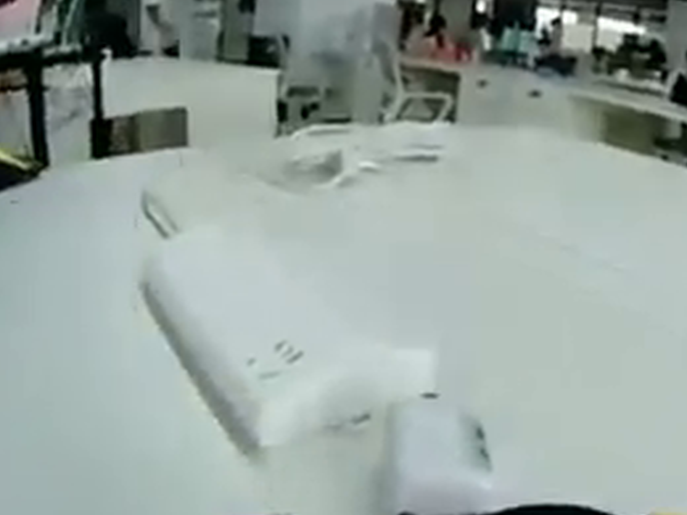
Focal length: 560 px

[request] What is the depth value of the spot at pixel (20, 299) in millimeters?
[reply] 363 millimeters
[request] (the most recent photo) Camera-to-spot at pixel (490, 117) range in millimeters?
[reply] 3012 millimeters
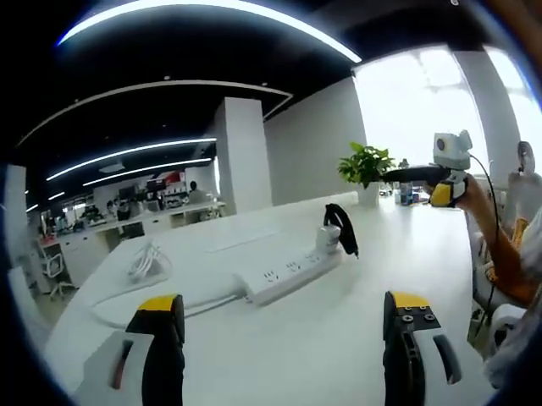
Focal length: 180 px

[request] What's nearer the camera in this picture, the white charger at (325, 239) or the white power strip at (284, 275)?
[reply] the white power strip
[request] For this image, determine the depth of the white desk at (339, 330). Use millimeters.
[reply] 164 millimeters
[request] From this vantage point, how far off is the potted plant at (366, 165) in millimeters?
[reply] 892 millimeters
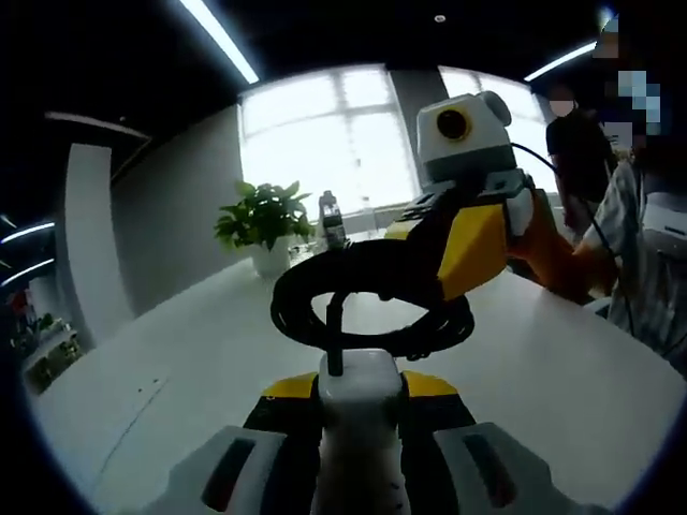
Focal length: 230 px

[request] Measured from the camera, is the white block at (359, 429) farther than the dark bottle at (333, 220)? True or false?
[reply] false
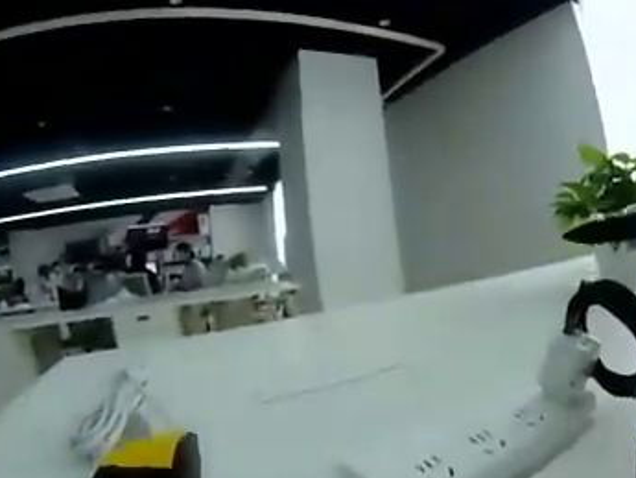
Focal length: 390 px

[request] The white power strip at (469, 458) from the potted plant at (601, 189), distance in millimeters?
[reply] 888 millimeters
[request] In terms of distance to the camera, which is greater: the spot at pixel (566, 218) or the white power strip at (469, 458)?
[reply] the spot at pixel (566, 218)
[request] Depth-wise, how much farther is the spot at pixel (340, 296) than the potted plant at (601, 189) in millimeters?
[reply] 2288 millimeters
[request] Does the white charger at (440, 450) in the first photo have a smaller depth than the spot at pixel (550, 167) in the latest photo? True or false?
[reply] true
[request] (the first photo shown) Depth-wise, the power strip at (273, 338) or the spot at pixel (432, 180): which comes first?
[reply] the power strip at (273, 338)
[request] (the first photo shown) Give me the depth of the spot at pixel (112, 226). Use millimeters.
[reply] 504 millimeters
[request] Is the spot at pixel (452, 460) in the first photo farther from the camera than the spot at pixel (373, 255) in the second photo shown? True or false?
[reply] false
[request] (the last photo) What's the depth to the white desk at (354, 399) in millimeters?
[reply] 425 millimeters
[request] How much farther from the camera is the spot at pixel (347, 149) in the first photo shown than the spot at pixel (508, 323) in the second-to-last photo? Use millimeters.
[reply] 412 millimeters
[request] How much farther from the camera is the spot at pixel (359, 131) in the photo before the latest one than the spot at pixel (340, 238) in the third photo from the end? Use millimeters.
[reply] 1682 millimeters
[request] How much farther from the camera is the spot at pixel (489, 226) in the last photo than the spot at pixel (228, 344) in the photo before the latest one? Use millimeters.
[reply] 2630 millimeters
